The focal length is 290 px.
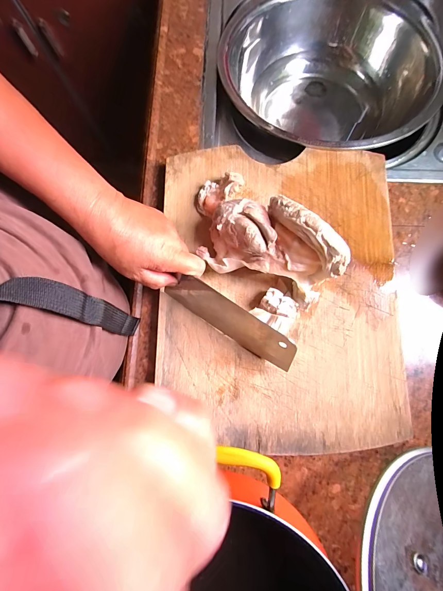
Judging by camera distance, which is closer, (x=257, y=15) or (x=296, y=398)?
(x=296, y=398)

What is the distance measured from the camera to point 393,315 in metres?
0.353

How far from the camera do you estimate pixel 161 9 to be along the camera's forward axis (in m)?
0.463

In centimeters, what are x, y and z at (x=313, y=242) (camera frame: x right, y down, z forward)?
(9.3, -5.4, 29.2)

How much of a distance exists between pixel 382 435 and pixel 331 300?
16.0 cm

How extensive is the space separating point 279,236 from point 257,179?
122 mm

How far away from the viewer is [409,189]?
401mm

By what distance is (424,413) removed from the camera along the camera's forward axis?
0.353 meters

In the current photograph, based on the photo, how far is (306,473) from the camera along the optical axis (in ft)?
1.143

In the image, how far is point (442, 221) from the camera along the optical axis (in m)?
0.389

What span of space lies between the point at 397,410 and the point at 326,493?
0.129 m

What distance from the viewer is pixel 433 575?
0.929ft

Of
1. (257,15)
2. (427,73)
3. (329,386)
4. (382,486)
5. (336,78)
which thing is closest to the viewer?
(382,486)

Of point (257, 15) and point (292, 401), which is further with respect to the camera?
point (257, 15)

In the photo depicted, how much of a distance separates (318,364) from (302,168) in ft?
0.849

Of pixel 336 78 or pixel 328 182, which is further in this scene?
pixel 336 78

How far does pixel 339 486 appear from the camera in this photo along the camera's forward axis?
34.5 cm

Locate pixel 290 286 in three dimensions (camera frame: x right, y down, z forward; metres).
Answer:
(0.087, -0.011, 0.364)

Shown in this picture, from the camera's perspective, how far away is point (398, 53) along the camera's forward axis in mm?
474

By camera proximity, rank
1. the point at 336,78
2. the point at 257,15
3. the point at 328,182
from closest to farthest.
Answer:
the point at 328,182 < the point at 257,15 < the point at 336,78

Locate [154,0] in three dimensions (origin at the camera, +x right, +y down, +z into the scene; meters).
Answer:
(-0.131, -0.579, 0.568)

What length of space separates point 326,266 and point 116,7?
0.736 metres

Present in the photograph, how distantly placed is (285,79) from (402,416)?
23.13 inches
